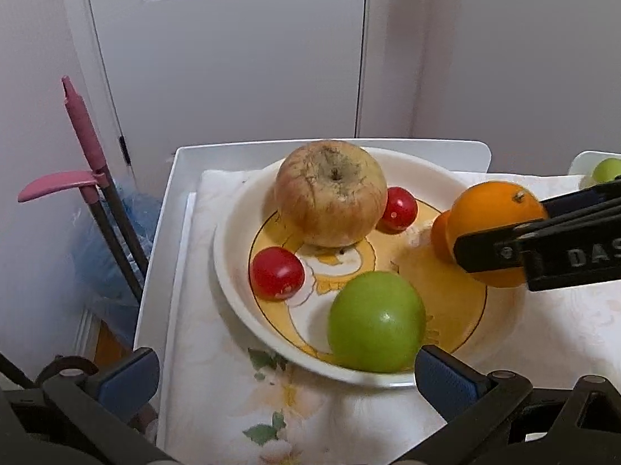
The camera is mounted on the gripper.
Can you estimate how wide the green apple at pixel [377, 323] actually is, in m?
approx. 0.051 meters

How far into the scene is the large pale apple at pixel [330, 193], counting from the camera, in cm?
approx. 24.5 centimeters

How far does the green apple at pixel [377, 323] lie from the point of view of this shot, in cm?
approx. 19.5 centimeters

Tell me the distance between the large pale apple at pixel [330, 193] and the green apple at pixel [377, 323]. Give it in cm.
approx. 8.7 centimeters

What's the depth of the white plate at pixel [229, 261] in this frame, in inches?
approx. 9.7 inches

